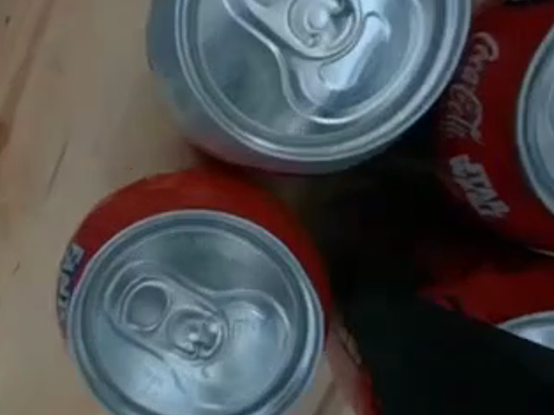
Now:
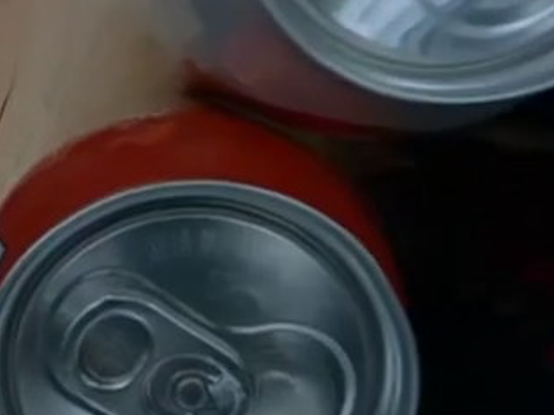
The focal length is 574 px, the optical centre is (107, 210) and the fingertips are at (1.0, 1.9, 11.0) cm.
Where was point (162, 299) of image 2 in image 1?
[174, 277]
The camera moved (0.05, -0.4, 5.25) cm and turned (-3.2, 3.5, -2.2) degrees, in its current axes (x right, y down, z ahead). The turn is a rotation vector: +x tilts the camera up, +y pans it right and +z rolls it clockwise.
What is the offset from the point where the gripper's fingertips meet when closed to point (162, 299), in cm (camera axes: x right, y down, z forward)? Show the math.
In image 1: (174, 277)
Lens distortion: small
Corrected for the turn = (174, 277) rotated by (3.2, -3.5, 2.2) degrees = (136, 246)
Shift in y = 246 - 299 = -53 px
Pixels from centre = 246 - 210 = 36 px
Depth = (focal length * move down - pixels from centre * move ahead) / shift = (574 * (-0.4) - 36 * 5.25) / (-53) = (-229.6 - 189) / (-53) = -418.6 / (-53) = 7.9 cm
Right of the camera = (x - centre x) * depth / focal length = (162 - 107) * 7.9 / 574 = 0.8 cm
Down from the camera = (y - centre y) * depth / focal length = (299 - 210) * 7.9 / 574 = 1.2 cm
From the fingertips = (right, down, depth) - fingertips = (0.8, 1.2, 7.9) - (1.0, 1.9, 11.0) = (-0.2, -0.7, -3.1) cm
Between the fingers? maybe
